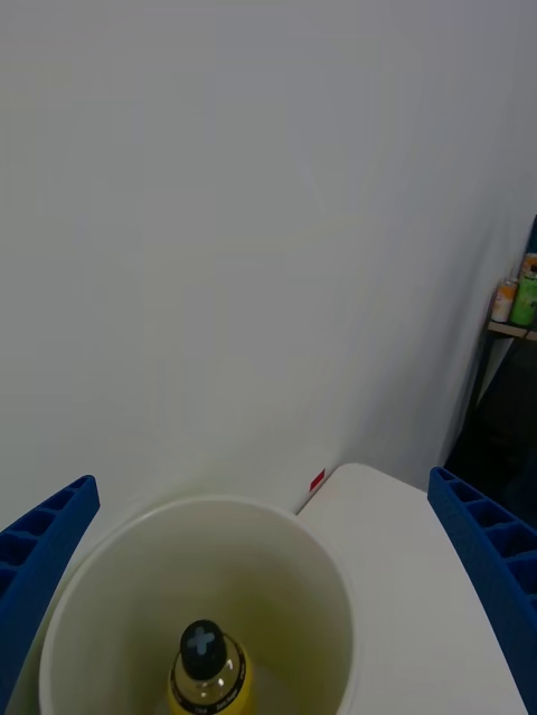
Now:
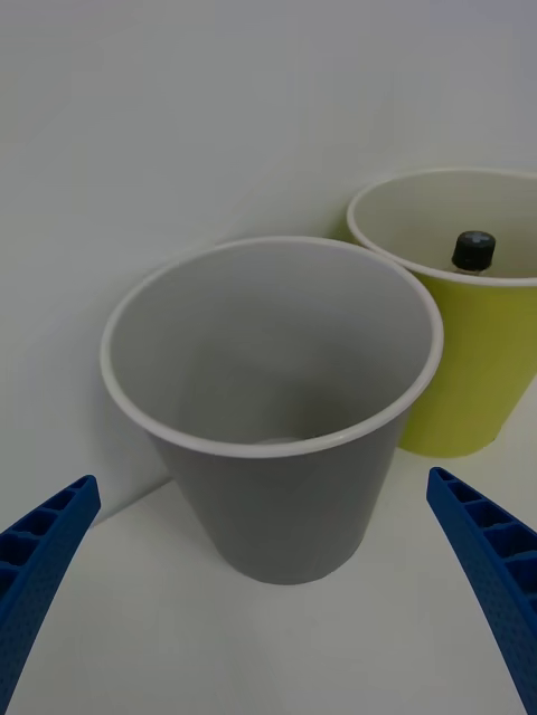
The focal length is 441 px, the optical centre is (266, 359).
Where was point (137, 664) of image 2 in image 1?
out of view
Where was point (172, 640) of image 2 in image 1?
out of view
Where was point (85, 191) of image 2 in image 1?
out of view
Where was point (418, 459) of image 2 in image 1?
out of view
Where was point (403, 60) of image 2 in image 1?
[98, 437]
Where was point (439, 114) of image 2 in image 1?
[168, 450]
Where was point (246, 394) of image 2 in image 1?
out of view
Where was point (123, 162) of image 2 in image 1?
out of view
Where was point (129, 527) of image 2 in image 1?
out of view
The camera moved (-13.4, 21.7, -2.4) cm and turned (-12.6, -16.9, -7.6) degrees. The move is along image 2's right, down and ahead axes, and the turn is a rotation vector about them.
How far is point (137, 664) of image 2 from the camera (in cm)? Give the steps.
Same point in image 1: out of view, so can't triangulate
Depth ≈ 33.4 cm
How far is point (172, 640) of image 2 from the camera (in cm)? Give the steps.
Same point in image 1: out of view, so can't triangulate
Depth ≈ 34.5 cm
